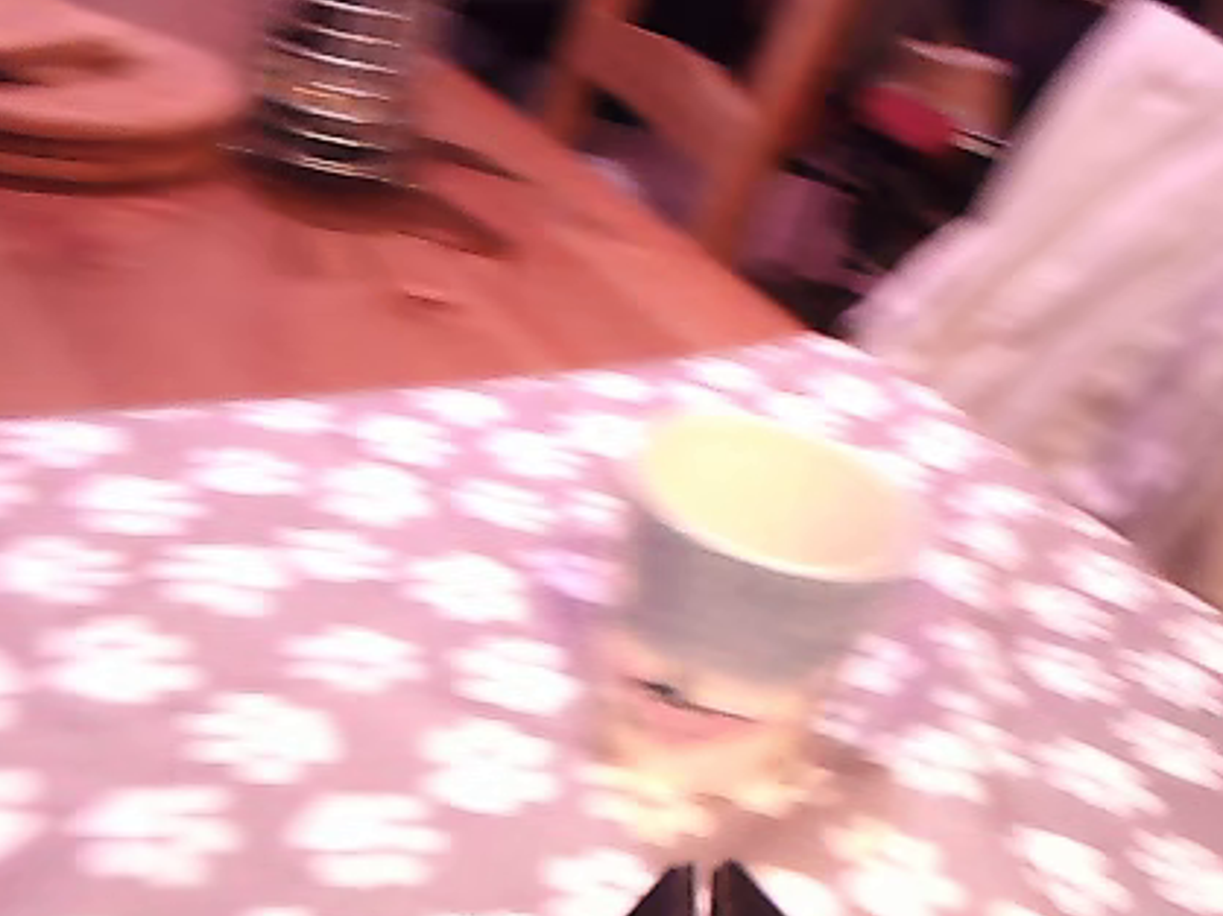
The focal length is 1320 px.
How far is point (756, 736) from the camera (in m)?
0.349
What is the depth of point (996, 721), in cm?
42.3
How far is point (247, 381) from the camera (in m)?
0.487
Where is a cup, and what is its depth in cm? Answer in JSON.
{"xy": [808, 572], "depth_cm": 31.6}
